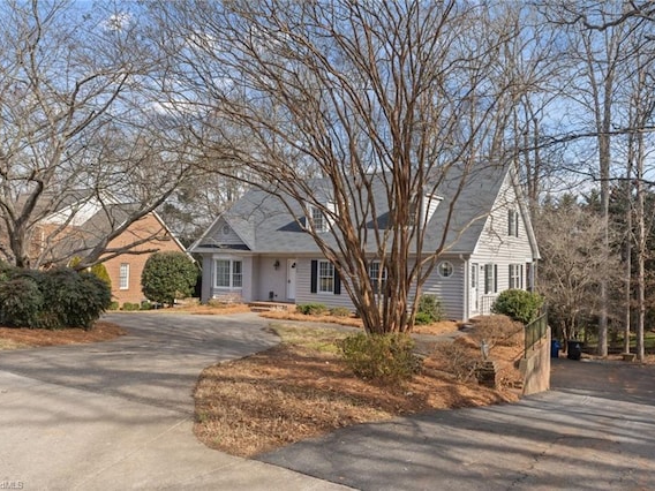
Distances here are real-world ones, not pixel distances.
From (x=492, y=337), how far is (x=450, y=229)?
619 centimetres

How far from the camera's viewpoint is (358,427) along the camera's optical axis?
19.4 ft

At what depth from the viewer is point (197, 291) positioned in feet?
97.8

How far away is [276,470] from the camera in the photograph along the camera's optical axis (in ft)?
14.7

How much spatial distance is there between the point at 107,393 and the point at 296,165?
19.6ft

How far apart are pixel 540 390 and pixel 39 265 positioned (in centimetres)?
1309

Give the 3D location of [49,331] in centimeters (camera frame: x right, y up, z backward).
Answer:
(-615, -190, -1207)

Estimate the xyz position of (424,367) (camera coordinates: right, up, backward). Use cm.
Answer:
(185, -231, -1016)

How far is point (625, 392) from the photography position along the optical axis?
40.9ft

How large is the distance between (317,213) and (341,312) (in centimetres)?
524

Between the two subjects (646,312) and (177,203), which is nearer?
(177,203)

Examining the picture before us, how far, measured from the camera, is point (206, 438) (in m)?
5.21

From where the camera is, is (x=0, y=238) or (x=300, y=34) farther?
(x=0, y=238)

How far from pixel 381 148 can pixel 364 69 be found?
1392 millimetres

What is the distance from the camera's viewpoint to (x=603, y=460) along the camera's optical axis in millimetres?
5096

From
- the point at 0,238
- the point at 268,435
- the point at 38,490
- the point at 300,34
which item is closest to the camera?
the point at 38,490

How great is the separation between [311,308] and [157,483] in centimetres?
1683

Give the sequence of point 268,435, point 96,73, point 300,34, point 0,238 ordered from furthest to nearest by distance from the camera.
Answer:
point 0,238, point 96,73, point 300,34, point 268,435

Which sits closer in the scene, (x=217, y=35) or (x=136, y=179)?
(x=217, y=35)

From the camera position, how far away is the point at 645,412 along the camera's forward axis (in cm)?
912

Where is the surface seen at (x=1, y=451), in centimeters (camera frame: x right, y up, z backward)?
(-287, -182, -483)

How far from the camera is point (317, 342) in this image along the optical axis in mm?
12934

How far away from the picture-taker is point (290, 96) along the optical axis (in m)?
9.09
